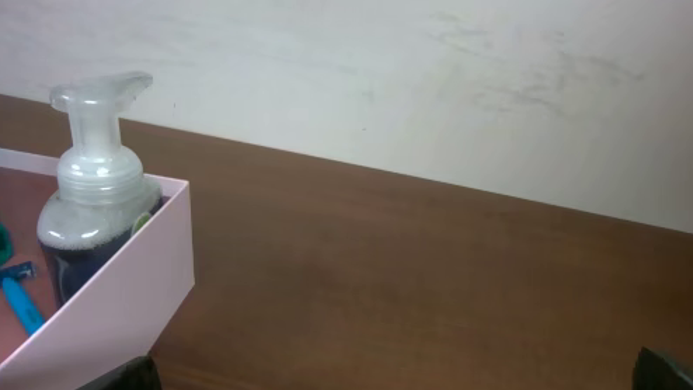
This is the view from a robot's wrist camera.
Let me check the distance from the surface at (11, 62) to the surface at (28, 111).
A. 5cm
B. 8cm
C. 3cm
D. 14cm
Answer:
B
How far back from the lens is the surface at (369, 357)?
A. 52cm
B. 21cm
C. 33cm
D. 81cm
Answer:
C
Compute the depth of the surface at (537, 368) in camera coordinates.
A. 60cm
B. 33cm
Answer:
B
Find the distance between the surface at (516, 369) and the camera.
A. 144cm
B. 33cm
C. 69cm
Answer:
B
I'd like the distance from the camera to the surface at (28, 111).
A. 66cm
B. 115cm
Answer:
A
distance from camera to the surface at (516, 327)?
A. 74cm
B. 37cm
Answer:
B
I want to know how far the surface at (537, 368) is from the surface at (407, 215).
A. 34cm
B. 24cm
Answer:
B
